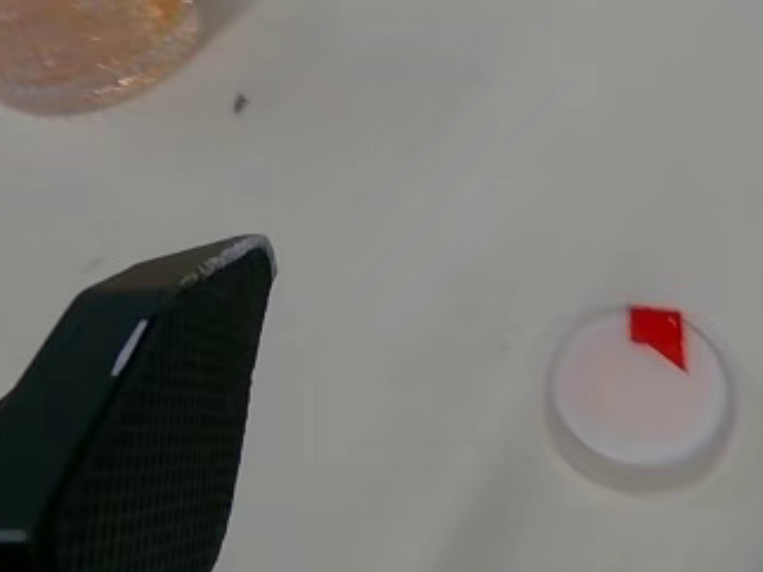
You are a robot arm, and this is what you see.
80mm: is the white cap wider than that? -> No.
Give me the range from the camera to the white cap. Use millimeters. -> 186mm.
